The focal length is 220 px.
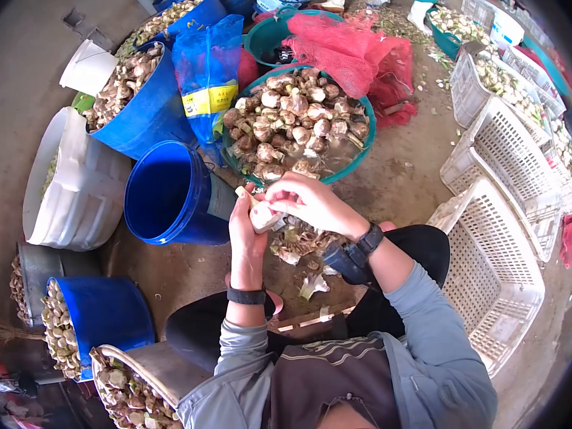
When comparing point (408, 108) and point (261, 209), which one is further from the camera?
point (408, 108)

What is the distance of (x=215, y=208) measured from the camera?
64.3cm

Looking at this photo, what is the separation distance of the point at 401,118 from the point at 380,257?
786mm

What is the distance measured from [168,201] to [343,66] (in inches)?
32.08

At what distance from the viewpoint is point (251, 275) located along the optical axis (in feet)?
1.125

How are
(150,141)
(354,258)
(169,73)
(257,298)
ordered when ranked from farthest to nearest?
1. (150,141)
2. (169,73)
3. (257,298)
4. (354,258)

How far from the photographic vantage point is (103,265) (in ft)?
3.501

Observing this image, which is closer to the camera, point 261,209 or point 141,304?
point 261,209

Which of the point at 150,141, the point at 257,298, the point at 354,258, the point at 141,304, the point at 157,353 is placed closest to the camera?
the point at 354,258

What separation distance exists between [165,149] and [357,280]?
713mm

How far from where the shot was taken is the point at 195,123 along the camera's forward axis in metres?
0.825

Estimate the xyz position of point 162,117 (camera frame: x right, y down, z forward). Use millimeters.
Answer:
(-496, -405, 734)

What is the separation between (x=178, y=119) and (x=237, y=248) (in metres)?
0.764

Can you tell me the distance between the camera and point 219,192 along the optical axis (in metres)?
0.666

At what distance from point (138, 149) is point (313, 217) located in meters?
0.898

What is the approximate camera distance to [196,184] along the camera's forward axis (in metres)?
0.534

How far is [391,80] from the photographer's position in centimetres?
86.5

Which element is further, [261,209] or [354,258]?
[261,209]

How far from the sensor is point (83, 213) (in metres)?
0.730

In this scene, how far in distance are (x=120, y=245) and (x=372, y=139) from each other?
1.386 meters

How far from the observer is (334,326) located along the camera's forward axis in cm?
43.8

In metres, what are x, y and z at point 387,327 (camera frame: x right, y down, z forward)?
(0.199, 0.213, 0.348)

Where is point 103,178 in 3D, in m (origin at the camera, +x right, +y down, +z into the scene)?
(-0.911, -0.188, 0.812)
